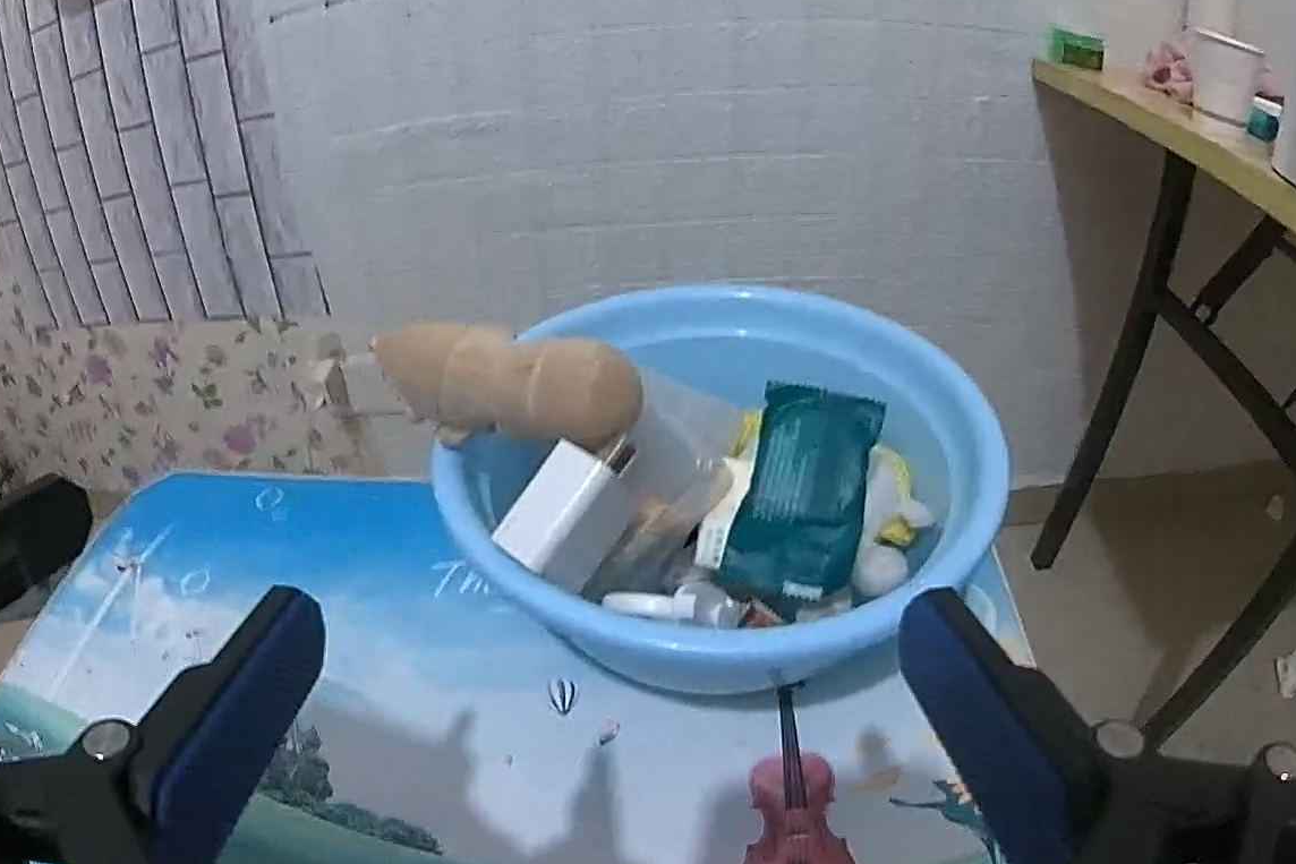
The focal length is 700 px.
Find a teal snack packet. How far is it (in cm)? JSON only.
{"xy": [792, 541], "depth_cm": 25.4}
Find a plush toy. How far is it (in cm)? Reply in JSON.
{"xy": [465, 377], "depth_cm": 27.1}
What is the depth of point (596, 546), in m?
0.244
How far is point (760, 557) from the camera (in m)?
0.257
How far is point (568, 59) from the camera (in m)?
0.670
